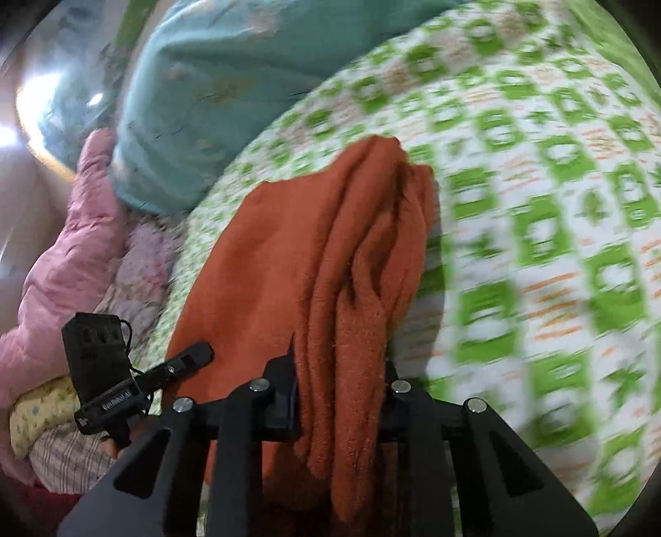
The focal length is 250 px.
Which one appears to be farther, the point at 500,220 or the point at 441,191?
the point at 441,191

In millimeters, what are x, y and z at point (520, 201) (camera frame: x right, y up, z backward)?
(120, 44, -120)

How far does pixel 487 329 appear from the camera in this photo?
11.3 centimetres

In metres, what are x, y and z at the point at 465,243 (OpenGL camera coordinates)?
(0.087, 0.018, -0.144)

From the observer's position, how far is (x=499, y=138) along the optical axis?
0.460 feet

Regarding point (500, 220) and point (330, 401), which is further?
point (500, 220)

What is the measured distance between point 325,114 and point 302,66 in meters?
0.086

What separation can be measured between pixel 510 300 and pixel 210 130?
0.491 m

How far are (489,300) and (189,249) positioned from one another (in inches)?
24.43

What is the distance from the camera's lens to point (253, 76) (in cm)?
28.2

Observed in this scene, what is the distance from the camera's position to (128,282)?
583 millimetres

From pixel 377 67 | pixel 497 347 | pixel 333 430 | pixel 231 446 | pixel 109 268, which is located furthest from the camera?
pixel 109 268

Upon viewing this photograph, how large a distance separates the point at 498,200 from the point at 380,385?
137 mm

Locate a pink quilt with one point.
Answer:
[62, 256]

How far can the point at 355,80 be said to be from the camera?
24.1 centimetres

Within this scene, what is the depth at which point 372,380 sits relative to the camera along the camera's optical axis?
0.257 ft

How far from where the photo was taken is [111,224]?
0.563m

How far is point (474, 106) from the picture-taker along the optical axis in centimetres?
16.1
